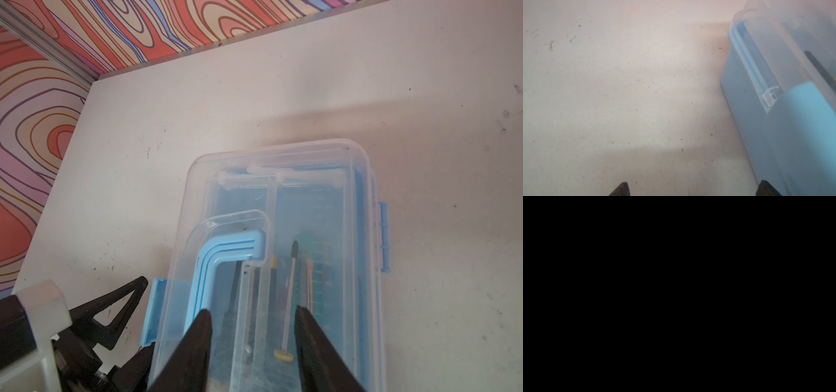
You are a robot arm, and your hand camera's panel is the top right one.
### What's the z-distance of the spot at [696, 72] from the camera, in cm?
20.9 cm, roughly.

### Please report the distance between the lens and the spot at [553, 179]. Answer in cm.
Maybe 14.2 cm.

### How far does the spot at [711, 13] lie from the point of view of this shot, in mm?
Depth: 291 mm.

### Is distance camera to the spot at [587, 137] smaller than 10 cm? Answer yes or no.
No.

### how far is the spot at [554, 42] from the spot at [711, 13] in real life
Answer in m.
Roughly 0.258 m.

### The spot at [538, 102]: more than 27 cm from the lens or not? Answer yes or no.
No.

